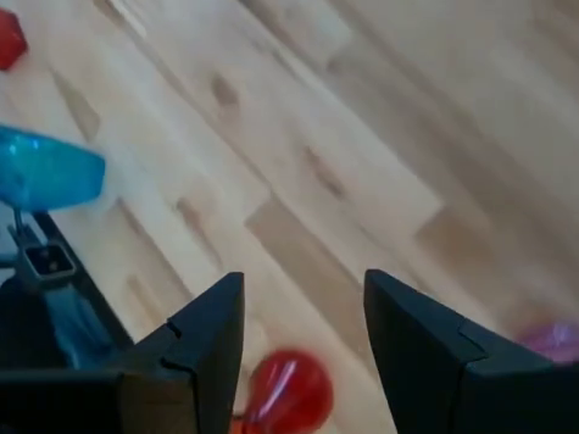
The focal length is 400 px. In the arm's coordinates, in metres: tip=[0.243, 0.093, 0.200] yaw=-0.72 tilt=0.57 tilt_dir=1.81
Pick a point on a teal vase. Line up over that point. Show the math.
Teal vase: pixel (29, 170)
Going straight down, the gripper lands at: (412, 233)
Offset right in the picture ≈ -0.296 m
Offset up in the picture ≈ 0.049 m
Picture right, in the arm's axes = (cos(yaw), sin(yaw)) = (cos(-0.72), sin(-0.72)) = (0.752, -0.659)
Picture up, in the arm's axes = (-sin(yaw), cos(yaw)) = (0.659, 0.752)
Move = offset right × picture right + offset up × picture up = -0.296 × (0.752, -0.659) + 0.049 × (0.659, 0.752) = (-0.190, 0.232) m
Target = tip + move = (0.243, 0.093) + (-0.190, 0.232) = (0.053, 0.325) m
Length of the move = √((-0.190)² + 0.232²) = 0.300 m
Lined up before the move (within 0.02 m)? 0.300 ≥ 0.02, so no
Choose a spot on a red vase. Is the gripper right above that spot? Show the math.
Red vase: pixel (291, 391)
Going straight down, the gripper lands at: (412, 233)
Offset right in the picture ≈ -0.078 m
Offset up in the picture ≈ -0.120 m
Picture right, in the arm's axes = (cos(yaw), sin(yaw)) = (cos(-0.72), sin(-0.72)) = (0.752, -0.659)
Picture up, in the arm's axes = (-sin(yaw), cos(yaw)) = (0.659, 0.752)
Move = offset right × picture right + offset up × picture up = -0.078 × (0.752, -0.659) + (-0.120) × (0.659, 0.752) = (-0.138, -0.039) m
Target = tip + move = (0.243, 0.093) + (-0.138, -0.039) = (0.105, 0.054) m
Length of the move = √((-0.138)² + (-0.039)²) = 0.143 m
Lined up (within 0.02 m)? 0.143 ≥ 0.02, so no
